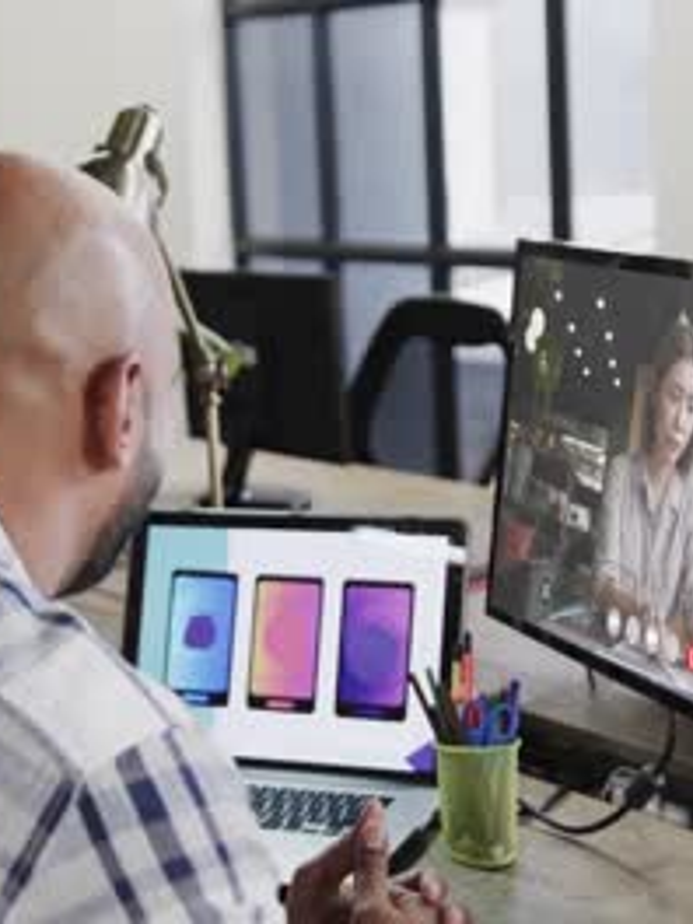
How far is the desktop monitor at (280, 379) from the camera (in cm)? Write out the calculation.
Endpoints: (193, 270), (238, 504)
Real size ≈ 35.2 cm
Size in the image = √((238 − 193)² + (504 − 270)²) = 238 px
Focal length ≈ 1920 px
Depth = focal length × real size ÷ size in the image = 1920 × 35.2 ÷ 238 = 284.0 cm
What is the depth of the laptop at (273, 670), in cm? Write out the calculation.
Endpoints: (291, 512), (291, 871)
Real size ≈ 31.7 cm
Size in the image = 871 − 512 = 359 px
Depth = focal length × real size ÷ size in the image = 1920 × 31.7 ÷ 359 = 169.5 cm
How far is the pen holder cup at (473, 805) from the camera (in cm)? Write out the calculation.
Endpoints: (477, 745), (477, 868)
Real size ≈ 9.5 cm
Size in the image = 868 − 745 = 123 px
Depth = focal length × real size ÷ size in the image = 1920 × 9.5 ÷ 123 = 148.3 cm
